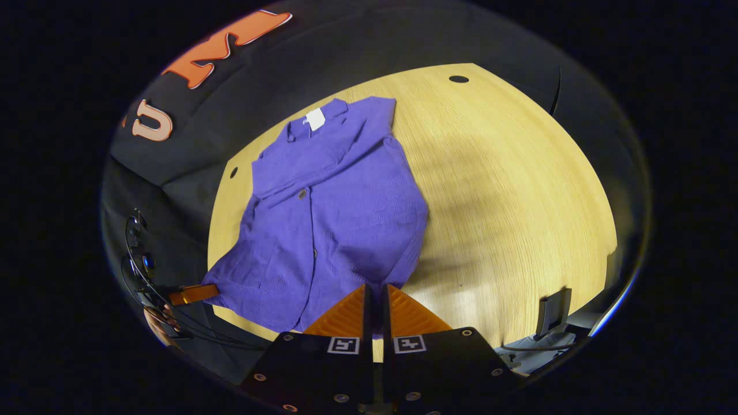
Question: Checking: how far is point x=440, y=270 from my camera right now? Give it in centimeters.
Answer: 22.5 centimeters

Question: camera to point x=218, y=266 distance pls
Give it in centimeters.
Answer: 32.7 centimeters

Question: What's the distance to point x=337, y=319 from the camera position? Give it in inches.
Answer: 3.6 inches

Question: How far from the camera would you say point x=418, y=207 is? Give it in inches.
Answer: 10.3 inches

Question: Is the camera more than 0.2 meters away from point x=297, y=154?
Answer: yes

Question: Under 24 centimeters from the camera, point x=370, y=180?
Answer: no

